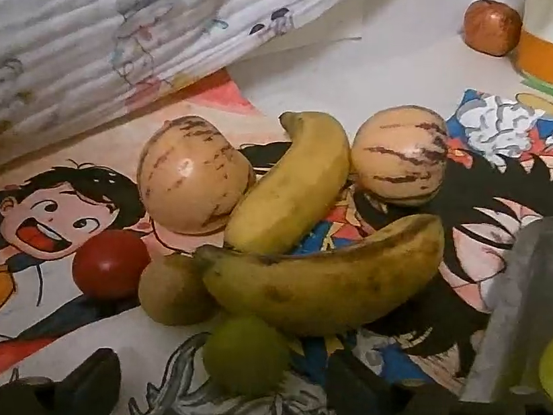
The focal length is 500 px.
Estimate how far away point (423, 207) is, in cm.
24.3
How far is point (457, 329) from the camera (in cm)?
17.9
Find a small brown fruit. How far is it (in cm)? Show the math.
Pixel: (172, 289)
Opposite edges: (159, 256), (186, 325)
Span in pixels = √((186 − 159)² + (325 − 256)²) = 74 px
True span ≈ 2.7 cm
Distance from the camera = focal length × true span ÷ span in pixels = 500 × 2.7 ÷ 74 = 18.2 cm
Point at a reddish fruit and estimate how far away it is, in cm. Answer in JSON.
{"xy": [491, 25], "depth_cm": 42.6}
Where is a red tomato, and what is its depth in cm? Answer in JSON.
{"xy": [109, 264], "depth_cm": 19.1}
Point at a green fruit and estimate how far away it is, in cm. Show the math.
Pixel: (245, 355)
Opposite edges: (208, 336), (283, 380)
Span in pixels = √((283 − 208)² + (380 − 336)²) = 87 px
True span ≈ 2.9 cm
Distance from the camera = focal length × true span ÷ span in pixels = 500 × 2.9 ÷ 87 = 16.7 cm
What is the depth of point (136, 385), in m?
0.165
